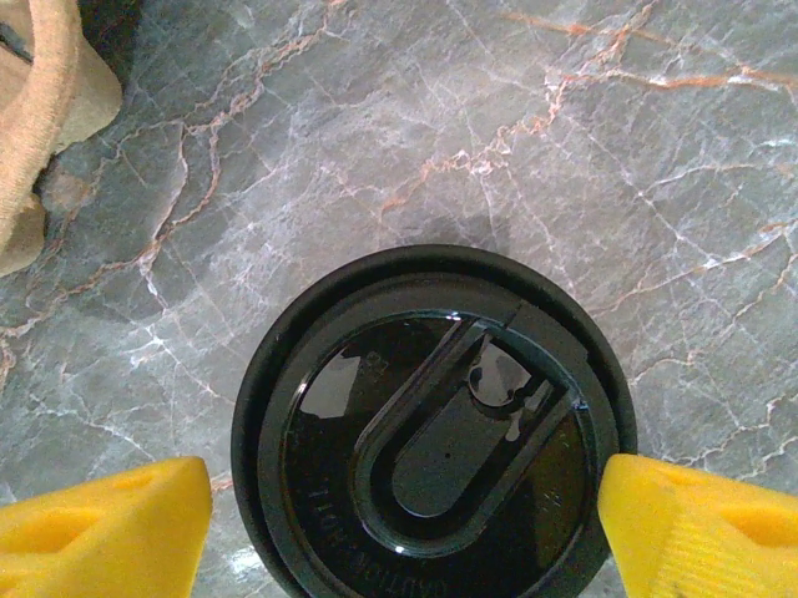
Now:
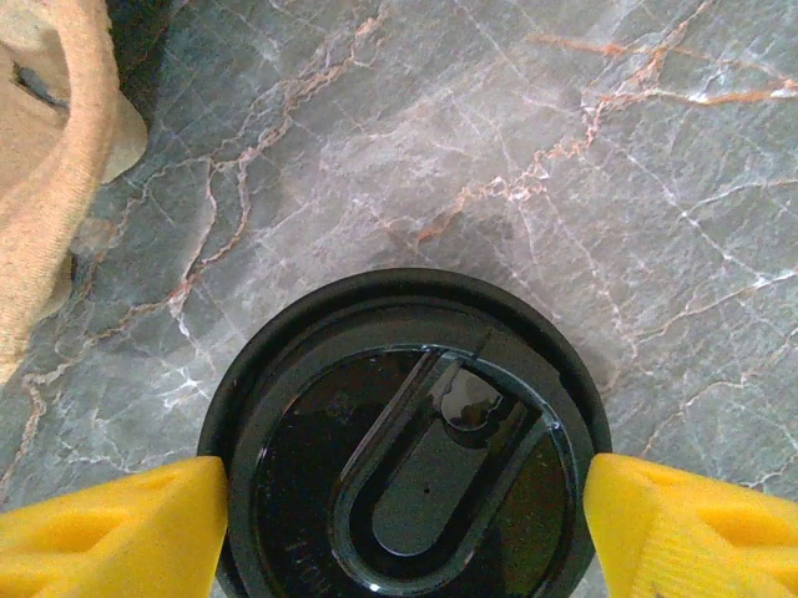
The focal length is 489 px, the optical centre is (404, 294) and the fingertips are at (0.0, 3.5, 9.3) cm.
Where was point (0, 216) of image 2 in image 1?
out of view
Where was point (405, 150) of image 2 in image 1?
[372, 120]
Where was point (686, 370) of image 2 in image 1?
[635, 346]
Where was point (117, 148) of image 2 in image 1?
[87, 103]
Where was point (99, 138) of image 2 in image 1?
[60, 86]
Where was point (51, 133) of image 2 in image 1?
[19, 84]
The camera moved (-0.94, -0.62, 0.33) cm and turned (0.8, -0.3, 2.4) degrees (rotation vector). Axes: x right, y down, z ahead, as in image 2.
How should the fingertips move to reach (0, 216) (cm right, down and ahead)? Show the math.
Same point in image 1: out of view, so can't triangulate
Estimated depth: about 8.4 cm
Right of the camera = (x - centre x) * depth / focal length = (0 - 404) * 8.4 / 489 = -6.9 cm
Down from the camera = (y - centre y) * depth / focal length = (216 - 294) * 8.4 / 489 = -1.3 cm
Offset = (right, down, depth) - fingertips = (-6.9, -1.3, 8.4) - (0.0, 3.5, 9.3) = (-6.9, -4.8, -0.9) cm
Between the fingers? no
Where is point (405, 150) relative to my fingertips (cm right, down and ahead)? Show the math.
Same point in image 1: (372, 120)
Lens distortion: small
Without the rotation = (372, 120) rotated by (-0.8, 0.3, -2.4) degrees = (368, 129)
Shift in x = 368 - 405 = -37 px
Pixels from centre = 368 - 404 = -36 px
Depth = (focal length * move right - pixels from centre * move ahead) / shift = (489 * (-0.94) - (-36) * 0.33) / (-37) = (-459.66 - (-11.88)) / (-37) = -447.78 / (-37) = 12.1 cm
Right of the camera = (x - centre x) * depth / focal length = (405 - 404) * 12.1 / 489 = 0.0 cm
Down from the camera = (y - centre y) * depth / focal length = (150 - 294) * 12.1 / 489 = -3.6 cm
Offset = (right, down, depth) - fingertips = (0.0, -3.6, 12.1) - (0.0, 3.5, 9.3) = (0.0, -7.1, 2.8) cm
Between the fingers? no
